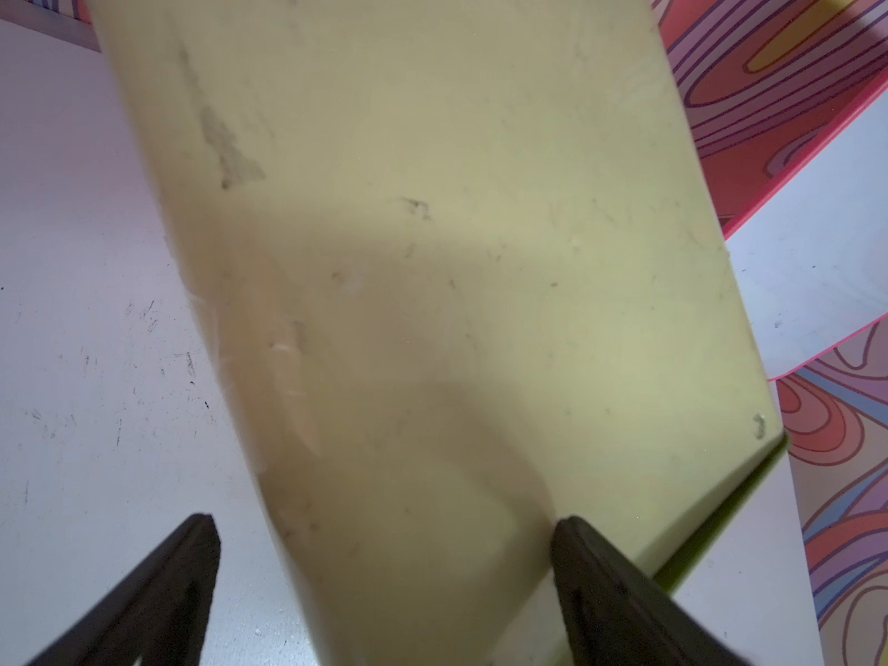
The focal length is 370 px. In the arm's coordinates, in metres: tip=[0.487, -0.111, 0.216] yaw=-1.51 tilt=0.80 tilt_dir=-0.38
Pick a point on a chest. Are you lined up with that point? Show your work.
Chest: pixel (435, 230)
Spot straight below the gripper: (391, 539)
Error right in the picture ≈ 0.003 m
Error up in the picture ≈ 0.071 m
Picture right, in the arm's axes = (cos(yaw), sin(yaw)) = (cos(-1.51), sin(-1.51)) = (0.061, -0.998)
Picture up, in the arm's axes = (-sin(yaw), cos(yaw)) = (0.998, 0.061)
Move = error right × picture right + error up × picture up = 0.003 × (0.061, -0.998) + 0.071 × (0.998, 0.061) = (0.071, 0.001) m
Goal = tip + move = (0.487, -0.111) + (0.071, 0.001) = (0.558, -0.110) m
Distance to move = √(0.071² + 0.001²) = 0.071 m
Lined up (within 0.02 m)? 0.071 ≥ 0.02, so no
